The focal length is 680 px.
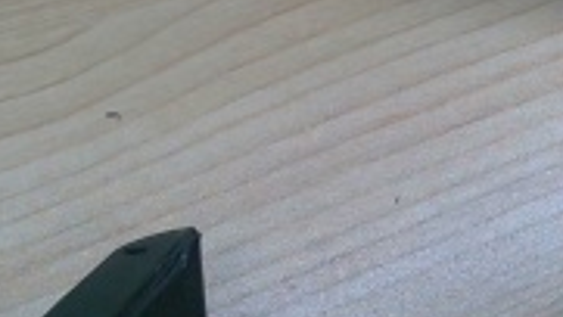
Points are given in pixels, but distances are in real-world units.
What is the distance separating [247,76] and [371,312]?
0.056m

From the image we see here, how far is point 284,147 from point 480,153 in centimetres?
3.7

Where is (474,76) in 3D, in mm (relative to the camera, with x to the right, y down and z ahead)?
(39, -17, 134)

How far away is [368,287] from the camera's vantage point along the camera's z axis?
11.1cm

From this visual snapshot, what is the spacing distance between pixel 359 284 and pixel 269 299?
0.015 m

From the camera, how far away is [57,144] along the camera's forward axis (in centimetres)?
13.5

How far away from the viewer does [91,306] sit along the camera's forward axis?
0.238 feet

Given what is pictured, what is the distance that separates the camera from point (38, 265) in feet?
0.395

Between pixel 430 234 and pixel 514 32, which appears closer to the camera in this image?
pixel 430 234

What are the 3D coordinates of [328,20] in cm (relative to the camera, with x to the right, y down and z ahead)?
(1.0, -2.9, 14.7)

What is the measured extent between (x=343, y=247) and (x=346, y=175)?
0.048 feet

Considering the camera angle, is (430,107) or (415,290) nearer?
(415,290)

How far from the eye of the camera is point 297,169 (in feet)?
0.414

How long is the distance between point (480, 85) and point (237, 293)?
0.063 m

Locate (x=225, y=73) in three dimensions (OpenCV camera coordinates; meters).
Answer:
(-0.011, -0.017, 0.141)

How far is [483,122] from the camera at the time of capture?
0.128m

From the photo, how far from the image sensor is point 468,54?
5.43 inches

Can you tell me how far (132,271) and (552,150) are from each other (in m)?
0.081

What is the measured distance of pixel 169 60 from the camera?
0.144 meters

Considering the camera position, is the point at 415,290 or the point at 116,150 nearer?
the point at 415,290

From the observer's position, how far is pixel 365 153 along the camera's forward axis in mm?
127
